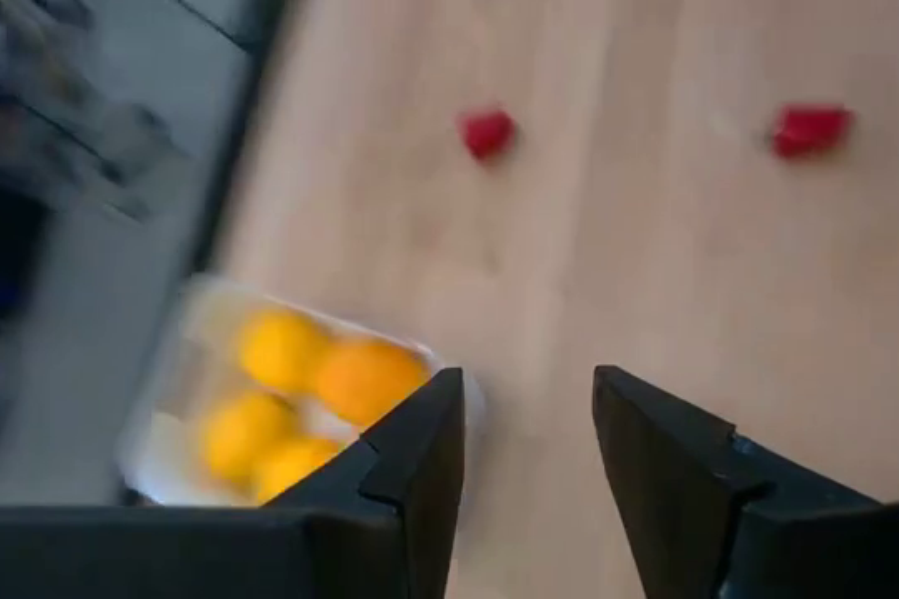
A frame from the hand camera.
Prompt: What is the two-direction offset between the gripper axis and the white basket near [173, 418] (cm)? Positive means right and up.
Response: [-20.7, -13.2]

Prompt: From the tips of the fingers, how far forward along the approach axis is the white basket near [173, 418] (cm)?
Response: 20.5

